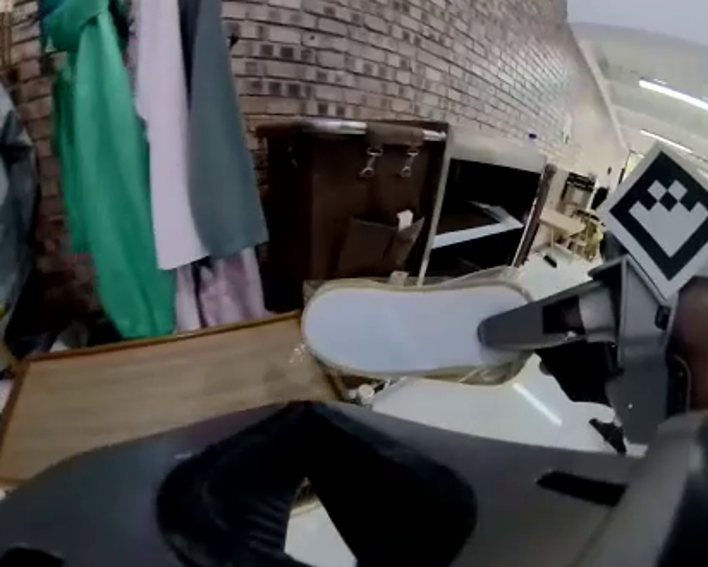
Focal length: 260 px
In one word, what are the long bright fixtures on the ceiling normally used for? Lighting
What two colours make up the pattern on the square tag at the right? The tag's pattern is black and white.
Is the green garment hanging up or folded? Hanging up
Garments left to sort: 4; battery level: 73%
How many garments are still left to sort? There are 4 garments left to sort.
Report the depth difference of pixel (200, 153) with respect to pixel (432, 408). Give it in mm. Approximately -874 millimeters.
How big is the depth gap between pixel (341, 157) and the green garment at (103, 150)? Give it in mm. Approximately 214 millimeters.
